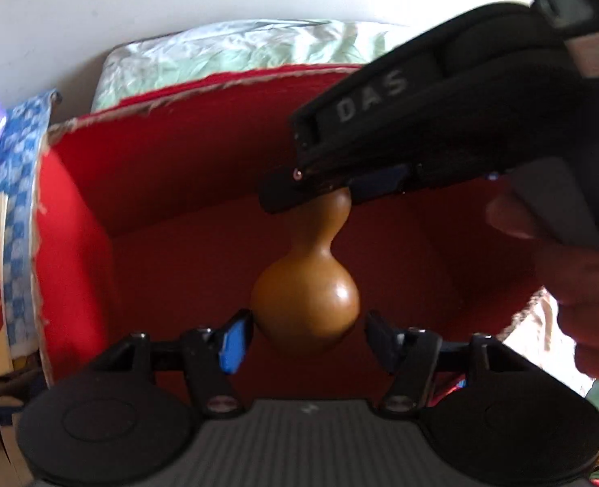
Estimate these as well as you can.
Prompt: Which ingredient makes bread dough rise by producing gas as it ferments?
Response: Yeast

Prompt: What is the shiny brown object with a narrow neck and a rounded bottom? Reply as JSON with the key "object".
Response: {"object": "gourd"}

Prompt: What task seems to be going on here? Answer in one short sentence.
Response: A gripper is being positioned to pick up an object from a box or place it there.

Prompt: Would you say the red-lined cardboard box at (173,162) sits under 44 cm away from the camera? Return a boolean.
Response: true

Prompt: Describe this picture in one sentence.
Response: A black gripper and a hand-held black device marked DAS are seen with a glossy brown gourd-shaped object above a red-lined cardboard box.

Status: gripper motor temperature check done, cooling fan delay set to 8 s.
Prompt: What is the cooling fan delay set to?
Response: 8 seconds

